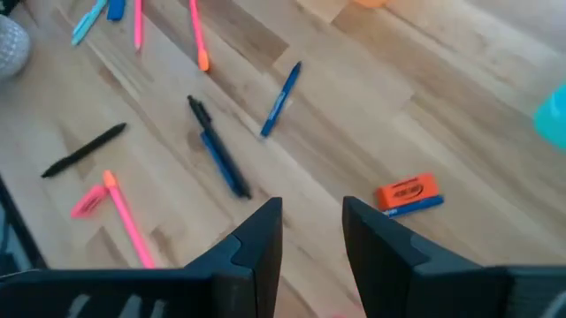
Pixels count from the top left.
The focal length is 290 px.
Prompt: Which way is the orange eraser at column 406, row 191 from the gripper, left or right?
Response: Right, no doubt.

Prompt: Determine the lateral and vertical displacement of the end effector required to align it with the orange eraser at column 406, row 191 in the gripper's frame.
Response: The gripper should go 3.6 in to the right and 2.3 in down.

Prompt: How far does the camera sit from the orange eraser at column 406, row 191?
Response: Looks like 9.9 in.

